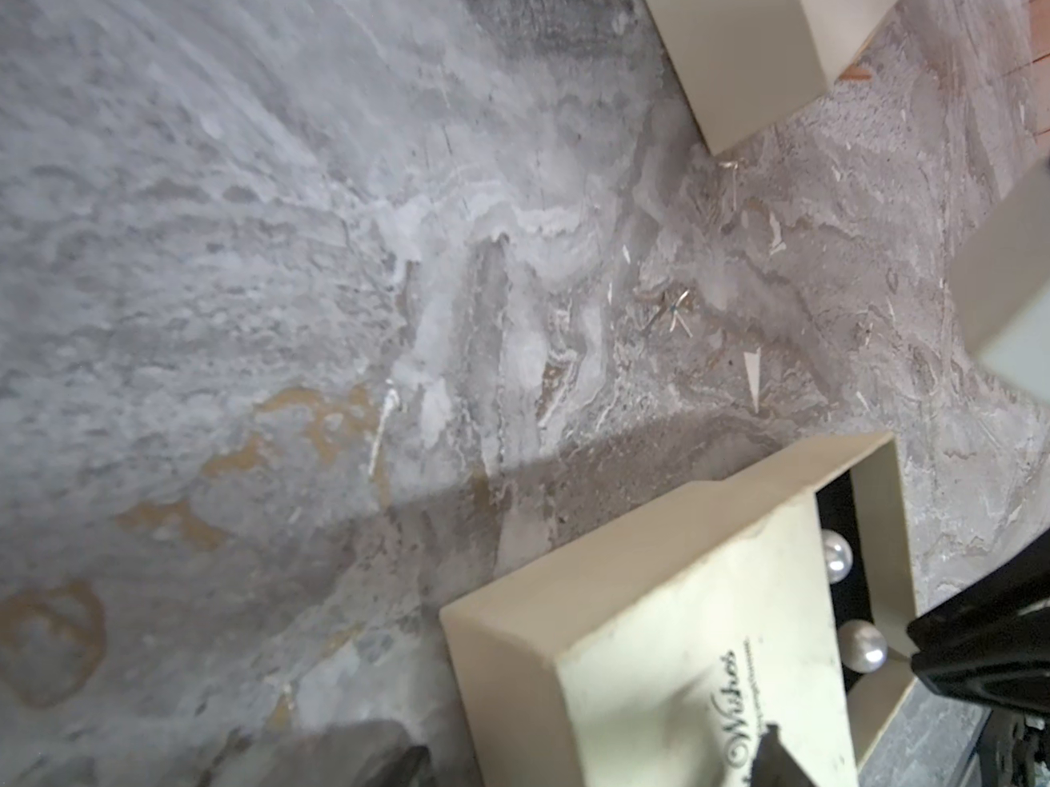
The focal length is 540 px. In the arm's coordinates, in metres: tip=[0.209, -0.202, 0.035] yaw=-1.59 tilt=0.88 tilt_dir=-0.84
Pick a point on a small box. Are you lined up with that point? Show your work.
Small box: pixel (657, 641)
Going straight down, the gripper lands at: (592, 762)
Offset right in the image ≈ 0.001 m
Offset up in the image ≈ 0.022 m
Image right, in the arm's axes = (cos(yaw), sin(yaw)) = (cos(-1.59), sin(-1.59)) = (-0.019, -1.000)
Image up, in the arm's axes = (-sin(yaw), cos(yaw)) = (1.000, -0.019)
Move = offset right × image right + offset up × image up = 0.001 × (-0.019, -1.000) + 0.022 × (1.000, -0.019) = (0.022, -0.001) m
New position = tip + move = (0.209, -0.202) + (0.022, -0.001) = (0.231, -0.203) m
Distance to move = √(0.022² + (-0.001)²) = 0.022 m
Lined up (within 0.02 m)? 0.022 ≥ 0.02, so no
